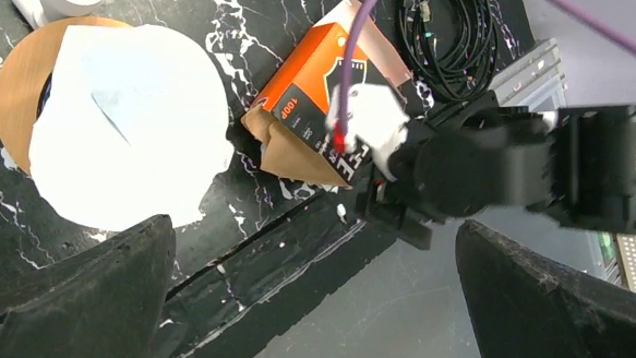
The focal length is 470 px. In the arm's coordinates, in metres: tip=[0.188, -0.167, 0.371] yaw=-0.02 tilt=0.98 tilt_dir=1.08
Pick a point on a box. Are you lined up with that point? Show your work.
Box: at (286, 115)
Where the gripper would land if lowered vertically: (174, 188)
Gap right in the picture ≈ 0.162 m
Gap up in the picture ≈ 0.055 m
Picture right, in the arm's axes = (cos(yaw), sin(yaw)) = (cos(-0.02), sin(-0.02)) = (1.000, -0.020)
Picture up, in the arm's axes = (-sin(yaw), cos(yaw)) = (0.020, 1.000)
Move = gap right × picture right + gap up × picture up = 0.162 × (1.000, -0.020) + 0.055 × (0.020, 1.000) = (0.163, 0.052) m
Target = tip + move = (0.188, -0.167) + (0.163, 0.052) = (0.351, -0.115) m
Length of the move = √(0.163² + 0.052²) = 0.171 m
Lined up (within 0.02 m)? 0.171 ≥ 0.02, so no
